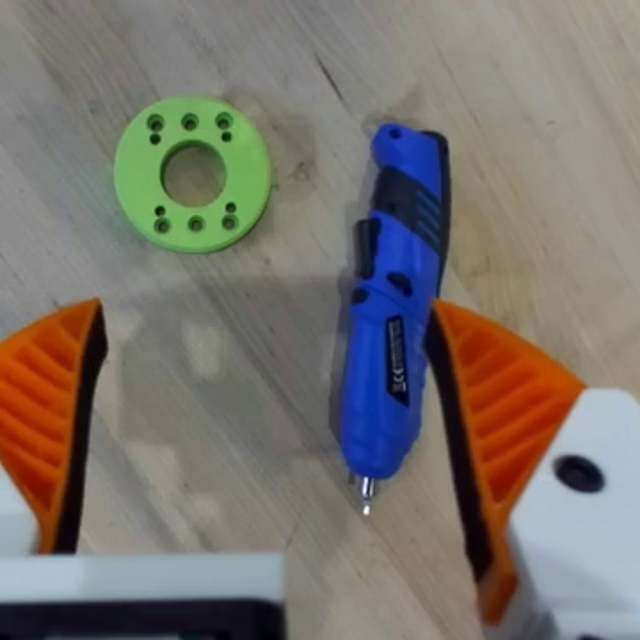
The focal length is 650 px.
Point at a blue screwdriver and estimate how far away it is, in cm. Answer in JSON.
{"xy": [404, 228], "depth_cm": 33.7}
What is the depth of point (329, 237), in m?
0.38
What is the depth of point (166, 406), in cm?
37.7
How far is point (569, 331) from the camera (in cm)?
39.5
